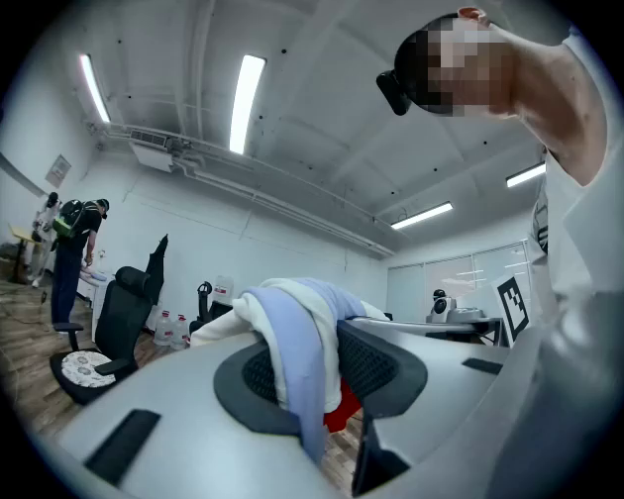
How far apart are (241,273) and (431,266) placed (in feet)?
12.687

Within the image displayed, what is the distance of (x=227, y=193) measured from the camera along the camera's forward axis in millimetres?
2602

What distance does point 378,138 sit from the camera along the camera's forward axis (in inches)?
75.17

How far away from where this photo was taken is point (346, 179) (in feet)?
9.708

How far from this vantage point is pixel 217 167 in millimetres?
2357

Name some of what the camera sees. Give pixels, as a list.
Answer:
- garment (293, 340)

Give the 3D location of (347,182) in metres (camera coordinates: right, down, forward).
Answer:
(0.760, -1.452, 3.031)

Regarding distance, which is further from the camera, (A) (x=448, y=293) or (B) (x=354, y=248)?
(B) (x=354, y=248)

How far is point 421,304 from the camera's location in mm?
2723

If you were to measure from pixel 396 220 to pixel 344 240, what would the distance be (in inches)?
60.94

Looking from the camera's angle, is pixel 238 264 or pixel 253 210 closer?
pixel 238 264

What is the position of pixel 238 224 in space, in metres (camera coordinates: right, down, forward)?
(-1.371, -0.469, 2.601)

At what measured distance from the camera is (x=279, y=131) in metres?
2.067

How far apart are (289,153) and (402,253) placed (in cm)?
352.9

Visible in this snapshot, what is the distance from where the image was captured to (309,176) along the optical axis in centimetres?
307.4

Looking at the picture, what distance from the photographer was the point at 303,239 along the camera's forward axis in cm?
318.7

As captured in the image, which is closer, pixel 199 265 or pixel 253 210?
pixel 199 265

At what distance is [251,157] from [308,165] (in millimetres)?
1313
